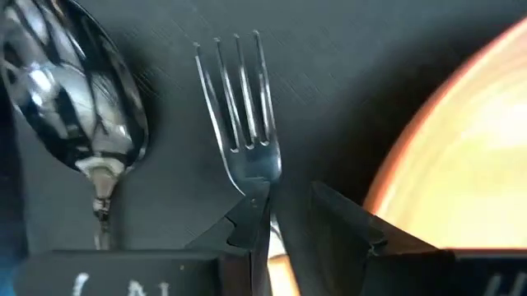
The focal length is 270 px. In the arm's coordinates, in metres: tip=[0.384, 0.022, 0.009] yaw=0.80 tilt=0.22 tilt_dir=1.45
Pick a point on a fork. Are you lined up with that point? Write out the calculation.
Fork: pixel (255, 164)
Where the gripper would land: (283, 187)
Gap right in the image: about -0.013 m
Gap up in the image: about 0.012 m
Image right, in the arm's axes = (cos(yaw), sin(yaw)) = (cos(0.80), sin(0.80)) = (0.697, 0.717)
Image up, in the arm's axes = (-sin(yaw), cos(yaw)) = (-0.717, 0.697)
Move = gap right * image right + gap up * image up = -0.013 * (0.697, 0.717) + 0.012 * (-0.717, 0.697) = (-0.018, -0.001) m
Target = tip + move = (0.384, 0.022) + (-0.018, -0.001) = (0.366, 0.021) m
Distance to move = sqrt((-0.018)^2 + (-0.001)^2) = 0.018 m
Lined up (within 0.02 m)? 0.018 < 0.02, so yes
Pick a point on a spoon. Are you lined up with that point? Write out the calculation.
Spoon: pixel (82, 107)
Where the gripper would land: (283, 187)
Gap right in the image: about -0.074 m
Gap up in the image: about 0.037 m
Image right, in the arm's axes = (cos(yaw), sin(yaw)) = (cos(0.80), sin(0.80)) = (0.697, 0.717)
Image up, in the arm's axes = (-sin(yaw), cos(yaw)) = (-0.717, 0.697)
Move = gap right * image right + gap up * image up = -0.074 * (0.697, 0.717) + 0.037 * (-0.717, 0.697) = (-0.078, -0.027) m
Target = tip + move = (0.384, 0.022) + (-0.078, -0.027) = (0.306, -0.005) m
Distance to move = sqrt((-0.078)^2 + (-0.027)^2) = 0.083 m
Lined up (within 0.02 m)? 0.083 >= 0.02, so no
